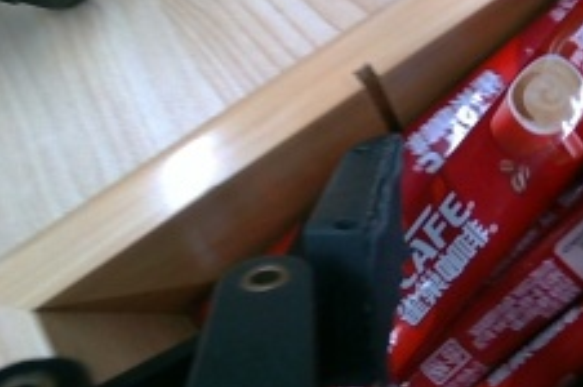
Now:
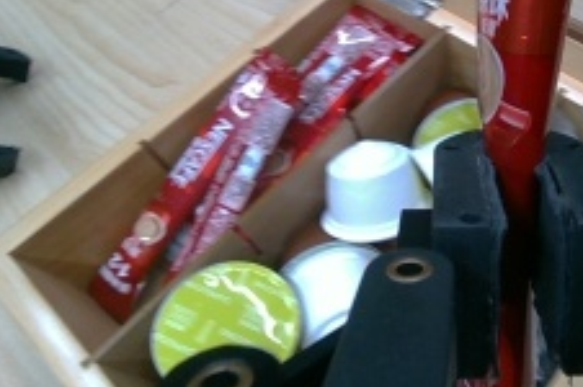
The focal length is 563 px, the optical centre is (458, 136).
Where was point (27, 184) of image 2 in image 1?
[103, 30]
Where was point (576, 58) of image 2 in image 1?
out of view
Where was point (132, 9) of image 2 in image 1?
out of view
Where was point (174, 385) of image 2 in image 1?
on the gripper
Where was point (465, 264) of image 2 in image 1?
on the gripper
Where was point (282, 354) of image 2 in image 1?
out of view
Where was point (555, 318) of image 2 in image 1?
on the gripper
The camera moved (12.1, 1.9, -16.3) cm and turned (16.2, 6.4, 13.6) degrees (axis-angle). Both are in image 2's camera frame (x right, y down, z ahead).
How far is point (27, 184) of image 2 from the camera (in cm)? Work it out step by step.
Match in image 1: (103, 30)
Lens distortion: small
Without the rotation = (103, 30) rotated by (-16.2, -6.4, -13.6) degrees = (8, 290)
Disparity in y = 290 - 184 = 106 px
Pixels from centre = 290 - 136 = 154 px
Depth = (focal length * move down - pixels from centre * move ahead) / disparity = (563 * 1.9 - 154 * (-16.3)) / 106 = (1069.7 - (-2510.2)) / 106 = 3579.9 / 106 = 33.8 cm
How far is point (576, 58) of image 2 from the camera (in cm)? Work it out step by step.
Match in image 1: out of view, so can't triangulate
Depth by eye ≈ 26.0 cm
